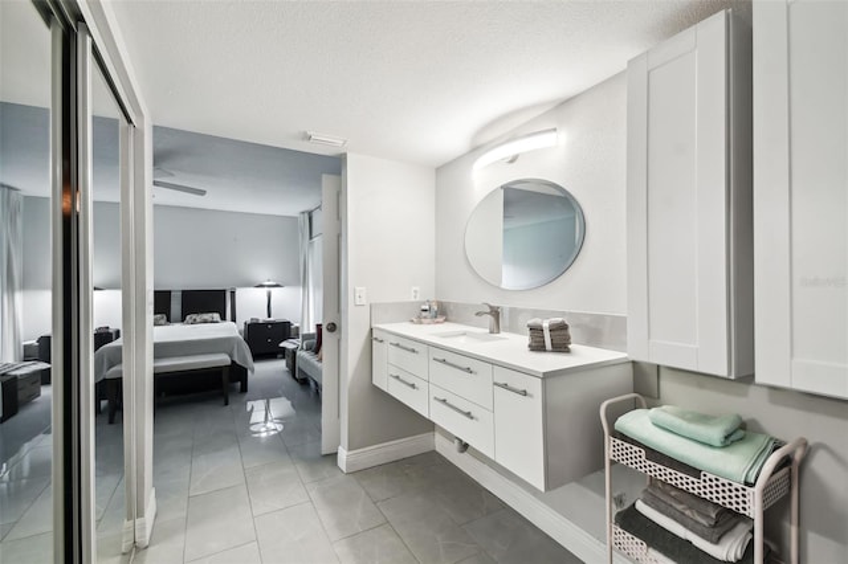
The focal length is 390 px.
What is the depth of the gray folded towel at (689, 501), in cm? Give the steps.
Opposite edges: (646, 487), (721, 519)
True size ≈ 26.0 cm
Size in pixels = √((721 − 646)² + (519 − 487)²) = 82 px
Distance from the camera = focal length × true size ÷ size in pixels = 390 × 26.0 ÷ 82 = 123.7 cm
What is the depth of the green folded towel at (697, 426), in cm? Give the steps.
Opposite edges: (650, 419), (745, 432)
True size ≈ 30.3 cm
Size in pixels = √((745 − 650)² + (432 − 419)²) = 96 px
Distance from the camera = focal length × true size ÷ size in pixels = 390 × 30.3 ÷ 96 = 123.1 cm
